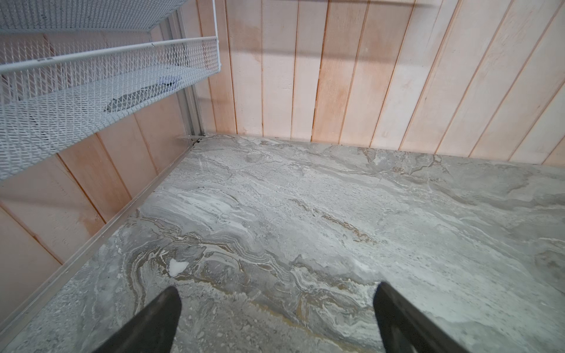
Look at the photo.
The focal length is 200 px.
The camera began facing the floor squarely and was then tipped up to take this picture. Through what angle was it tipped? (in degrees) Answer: 54 degrees.
